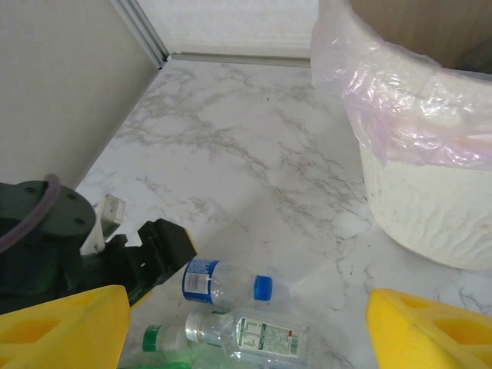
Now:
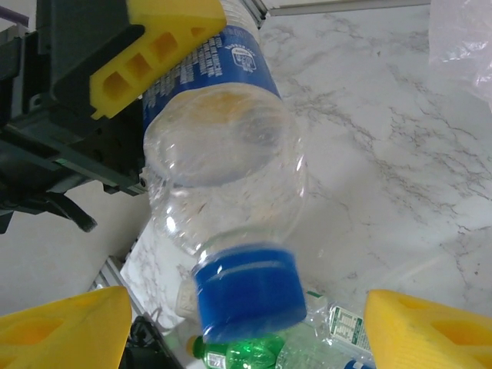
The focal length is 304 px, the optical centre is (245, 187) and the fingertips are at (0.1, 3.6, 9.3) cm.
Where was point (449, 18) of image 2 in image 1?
[322, 52]
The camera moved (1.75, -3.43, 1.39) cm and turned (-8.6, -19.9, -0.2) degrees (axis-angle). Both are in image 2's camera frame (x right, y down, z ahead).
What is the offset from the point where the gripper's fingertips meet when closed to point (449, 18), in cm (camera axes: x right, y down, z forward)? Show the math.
Match in image 1: (322, 52)
Lens distortion: small
Corrected for the turn = (322, 52) rotated by (8.6, 19.9, 0.2) degrees = (467, -39)
Shift in y = -39 - 18 = -57 px
Pixels from centre = -39 - 187 = -226 px
Depth = (focal length · move down - pixels from centre · move ahead) / shift = (304 · (-3.43) - (-226) · 1.39) / (-57) = (-1042.72 - (-314.14)) / (-57) = -728.58 / (-57) = 12.8 cm
Right of the camera = (x - centre x) · depth / focal length = (449 - 245) · 12.8 / 304 = 8.6 cm
Down from the camera = (y - centre y) · depth / focal length = (18 - 187) · 12.8 / 304 = -7.1 cm
From the fingertips = (right, down, depth) - fingertips = (8.6, -7.1, 12.8) - (0.1, 3.6, 9.3) = (8.5, -10.7, 3.5) cm
Between the fingers? no
